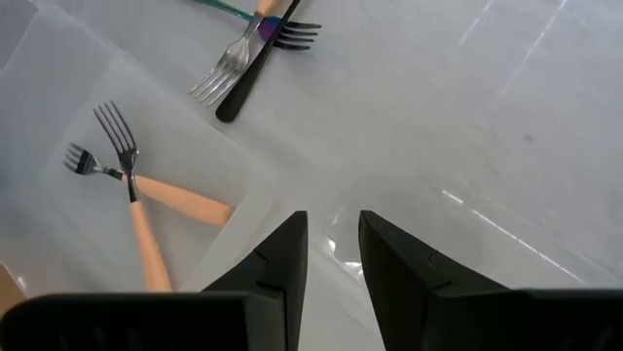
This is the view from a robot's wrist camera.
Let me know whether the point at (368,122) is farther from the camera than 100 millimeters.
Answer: Yes
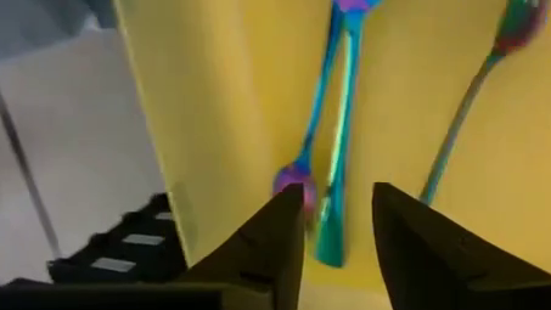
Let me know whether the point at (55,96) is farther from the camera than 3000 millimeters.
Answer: No
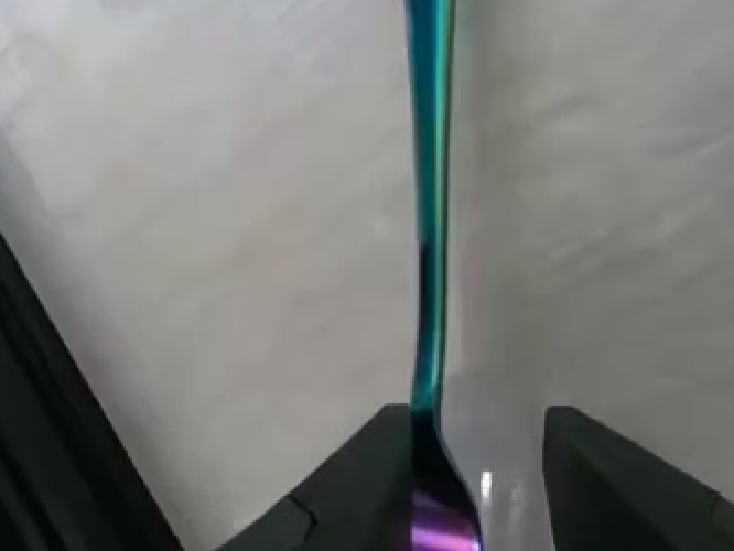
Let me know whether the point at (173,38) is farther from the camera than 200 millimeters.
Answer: No
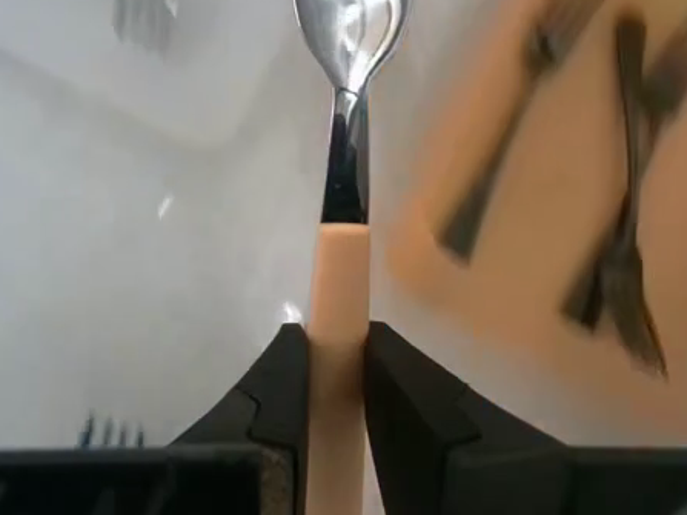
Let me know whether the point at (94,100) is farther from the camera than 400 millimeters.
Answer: No
